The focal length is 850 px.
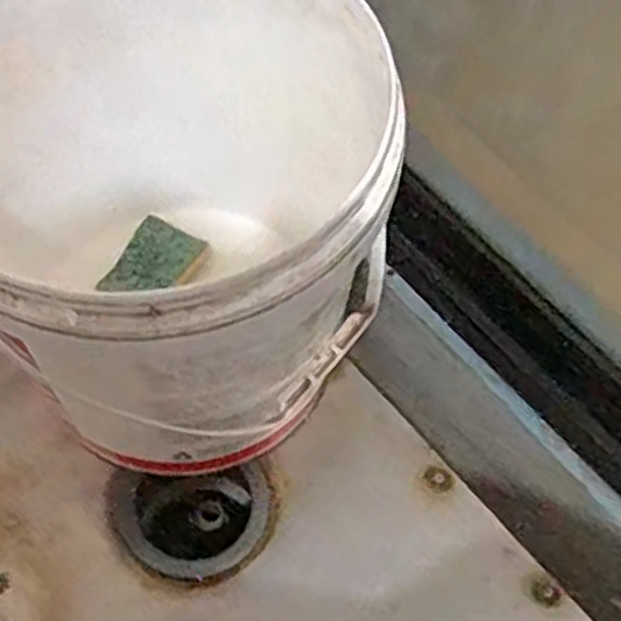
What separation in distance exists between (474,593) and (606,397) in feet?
0.620

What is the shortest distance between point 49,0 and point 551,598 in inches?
23.08

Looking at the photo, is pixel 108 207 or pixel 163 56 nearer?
pixel 163 56

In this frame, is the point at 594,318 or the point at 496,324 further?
the point at 496,324

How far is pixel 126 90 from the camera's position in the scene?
0.682 meters

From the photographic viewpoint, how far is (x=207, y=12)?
65.5 cm

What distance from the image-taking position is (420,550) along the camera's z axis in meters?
0.683

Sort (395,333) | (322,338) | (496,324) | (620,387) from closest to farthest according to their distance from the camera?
(322,338)
(620,387)
(496,324)
(395,333)

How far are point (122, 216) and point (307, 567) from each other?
1.164 feet

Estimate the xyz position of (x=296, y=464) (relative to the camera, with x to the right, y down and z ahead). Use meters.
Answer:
(-0.012, 0.130, 0.718)

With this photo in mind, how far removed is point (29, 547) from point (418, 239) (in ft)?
1.382

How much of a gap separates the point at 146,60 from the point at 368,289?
0.250 metres

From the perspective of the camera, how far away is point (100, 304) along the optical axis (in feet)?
1.447

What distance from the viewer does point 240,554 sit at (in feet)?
2.227

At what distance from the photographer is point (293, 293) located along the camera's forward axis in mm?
474

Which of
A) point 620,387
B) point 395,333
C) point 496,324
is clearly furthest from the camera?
point 395,333

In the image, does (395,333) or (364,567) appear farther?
(395,333)

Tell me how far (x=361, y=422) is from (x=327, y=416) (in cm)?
2.9

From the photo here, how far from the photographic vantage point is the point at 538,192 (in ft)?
2.168

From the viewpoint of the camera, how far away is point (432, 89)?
26.32 inches

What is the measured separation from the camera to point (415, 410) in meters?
0.882

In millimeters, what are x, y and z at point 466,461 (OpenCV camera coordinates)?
(157, 154, 870)

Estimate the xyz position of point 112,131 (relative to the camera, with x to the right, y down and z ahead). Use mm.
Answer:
(-165, -149, 706)
